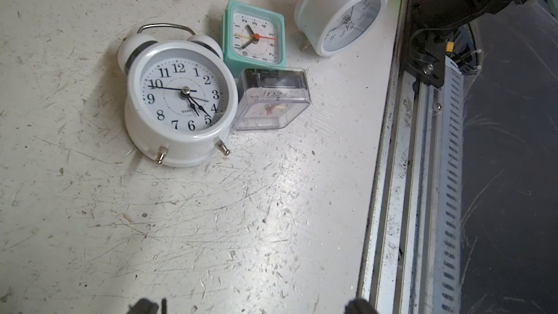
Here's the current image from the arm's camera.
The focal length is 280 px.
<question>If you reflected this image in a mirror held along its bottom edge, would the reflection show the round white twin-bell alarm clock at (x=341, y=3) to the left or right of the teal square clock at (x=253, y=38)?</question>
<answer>right</answer>
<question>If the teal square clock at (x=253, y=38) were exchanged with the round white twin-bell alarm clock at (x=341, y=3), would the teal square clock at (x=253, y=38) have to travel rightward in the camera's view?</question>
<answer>yes</answer>
